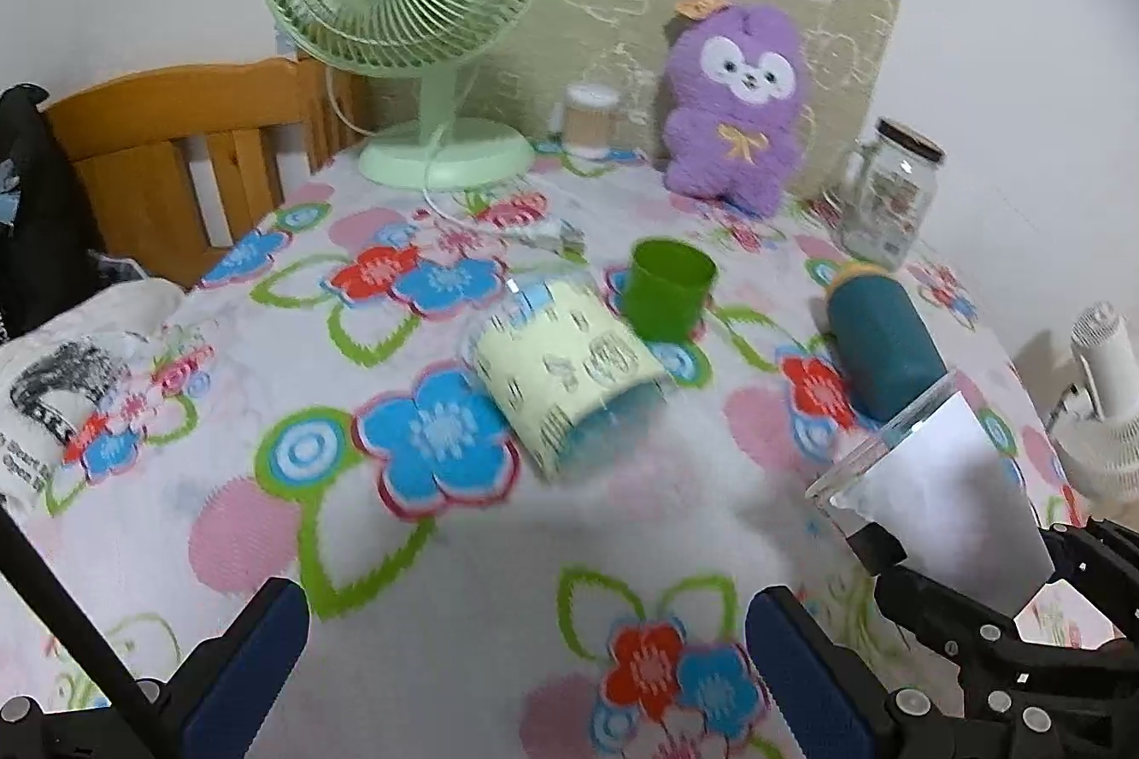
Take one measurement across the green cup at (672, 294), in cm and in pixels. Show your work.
True size: about 5.0 cm
Edge pixels: (622, 278), (705, 305)
Size in the image = sqrt((705 - 622)^2 + (305 - 278)^2) = 87 px
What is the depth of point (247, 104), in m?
0.48
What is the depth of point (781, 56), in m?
0.36
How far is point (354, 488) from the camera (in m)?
0.23
